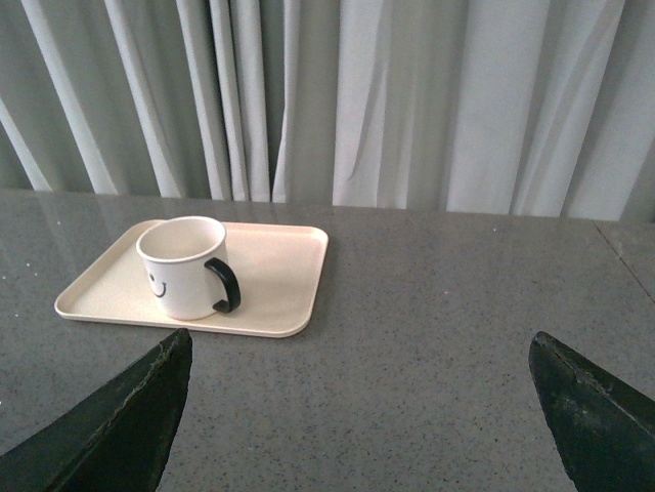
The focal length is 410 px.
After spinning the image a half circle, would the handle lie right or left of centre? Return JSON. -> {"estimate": "right"}
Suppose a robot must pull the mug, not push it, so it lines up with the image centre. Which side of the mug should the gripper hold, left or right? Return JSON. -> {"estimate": "right"}
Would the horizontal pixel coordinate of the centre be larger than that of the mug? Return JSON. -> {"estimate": "yes"}
